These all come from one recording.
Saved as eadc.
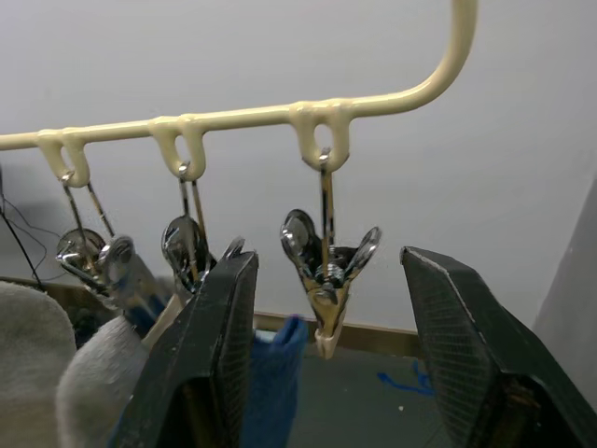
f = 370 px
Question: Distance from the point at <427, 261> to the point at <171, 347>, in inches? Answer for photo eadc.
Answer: Best guess: 2.4 in.

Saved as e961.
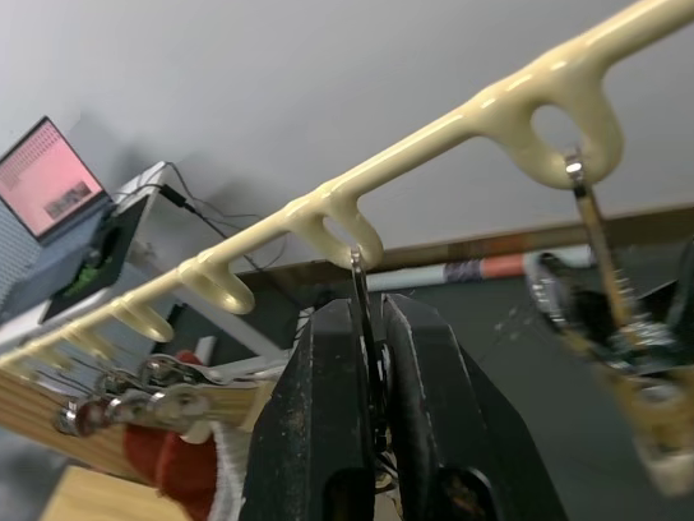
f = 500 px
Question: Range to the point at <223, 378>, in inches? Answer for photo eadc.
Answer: The depth is 2.5 in.

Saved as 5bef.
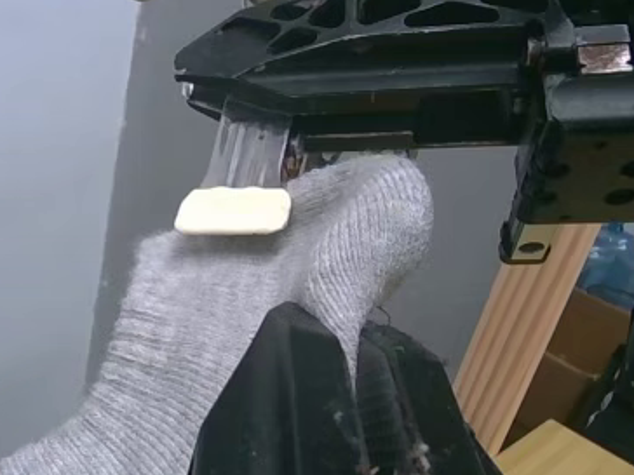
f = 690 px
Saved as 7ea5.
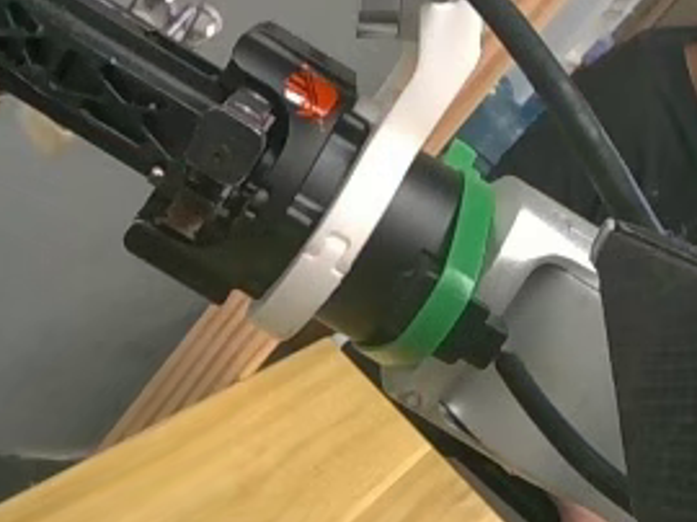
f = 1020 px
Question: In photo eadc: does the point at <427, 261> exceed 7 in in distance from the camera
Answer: no

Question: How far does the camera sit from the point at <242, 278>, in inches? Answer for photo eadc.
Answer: About 3.3 in.

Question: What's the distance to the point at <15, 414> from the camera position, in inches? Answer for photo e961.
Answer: Looks like 16.8 in.

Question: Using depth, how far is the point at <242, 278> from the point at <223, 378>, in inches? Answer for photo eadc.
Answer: Close to 1.0 in.

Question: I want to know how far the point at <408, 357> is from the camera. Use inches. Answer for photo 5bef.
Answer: Maybe 3.3 in.

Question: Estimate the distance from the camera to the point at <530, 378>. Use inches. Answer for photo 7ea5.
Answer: 9.3 in or so.

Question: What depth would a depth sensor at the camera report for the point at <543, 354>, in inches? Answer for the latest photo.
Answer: It's about 9.3 in away.

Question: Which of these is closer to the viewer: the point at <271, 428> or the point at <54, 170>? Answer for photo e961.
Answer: The point at <271, 428> is closer to the camera.

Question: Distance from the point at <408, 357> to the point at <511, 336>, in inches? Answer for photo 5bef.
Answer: That's roughly 16.1 in.

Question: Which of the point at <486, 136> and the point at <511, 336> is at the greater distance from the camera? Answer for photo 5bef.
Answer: It's the point at <511, 336>.

